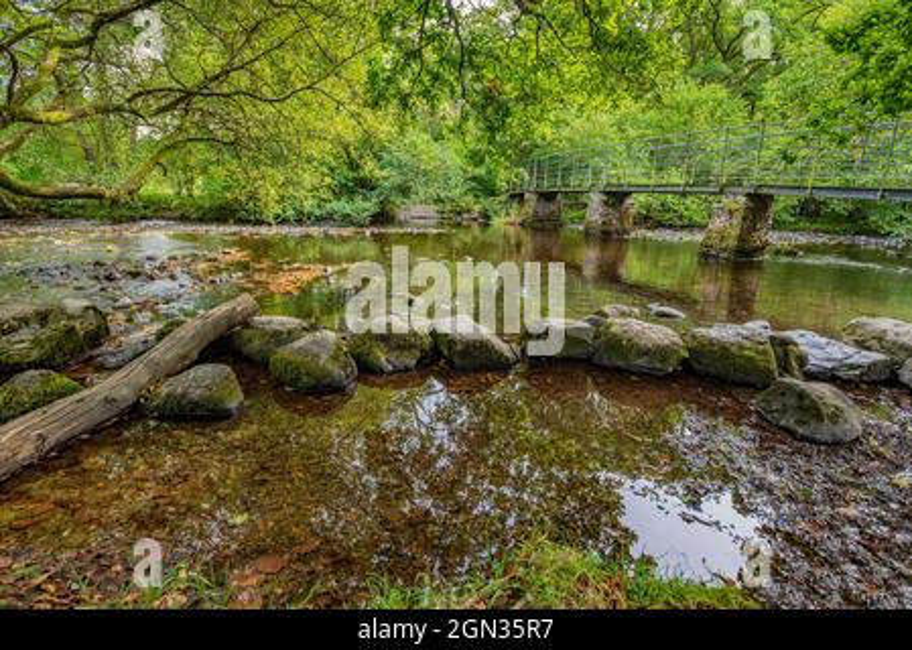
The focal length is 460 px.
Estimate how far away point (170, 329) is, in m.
4.729
